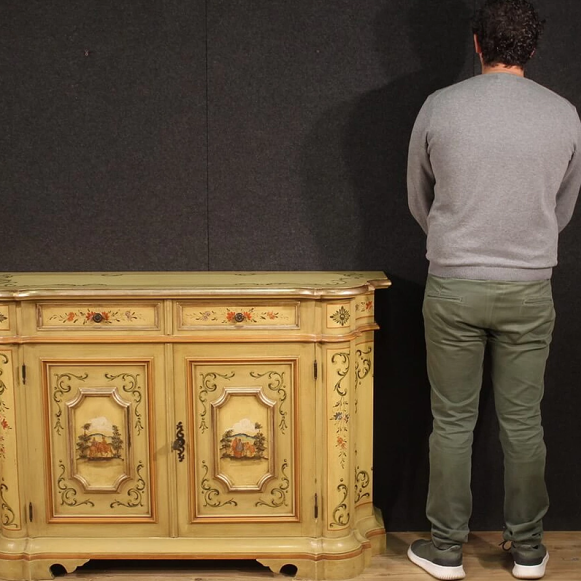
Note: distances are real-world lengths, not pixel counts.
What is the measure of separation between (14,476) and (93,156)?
3.69ft

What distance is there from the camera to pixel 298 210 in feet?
10.0

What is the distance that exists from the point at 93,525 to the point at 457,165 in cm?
166

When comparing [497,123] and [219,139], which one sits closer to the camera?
[497,123]

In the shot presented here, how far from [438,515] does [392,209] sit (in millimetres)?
1068

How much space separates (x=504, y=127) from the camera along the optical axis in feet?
8.35

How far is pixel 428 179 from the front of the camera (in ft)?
9.02

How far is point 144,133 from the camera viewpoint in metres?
3.02

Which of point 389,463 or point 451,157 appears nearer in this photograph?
point 451,157

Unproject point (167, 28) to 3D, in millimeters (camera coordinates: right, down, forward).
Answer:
(-427, -908, 2975)

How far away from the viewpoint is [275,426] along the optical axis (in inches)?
111

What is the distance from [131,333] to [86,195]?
23.5 inches

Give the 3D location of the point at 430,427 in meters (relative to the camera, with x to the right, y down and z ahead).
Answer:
(0.52, 0.51, 3.18)

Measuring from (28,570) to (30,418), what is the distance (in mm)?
513

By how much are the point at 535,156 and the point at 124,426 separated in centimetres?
154

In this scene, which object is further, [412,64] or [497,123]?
[412,64]

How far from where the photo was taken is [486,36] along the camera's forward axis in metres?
2.62

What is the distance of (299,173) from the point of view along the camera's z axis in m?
3.05

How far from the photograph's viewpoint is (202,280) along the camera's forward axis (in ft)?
9.38

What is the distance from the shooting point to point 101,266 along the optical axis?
10.1ft

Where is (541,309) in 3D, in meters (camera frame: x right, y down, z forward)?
(0.77, 0.06, 2.66)
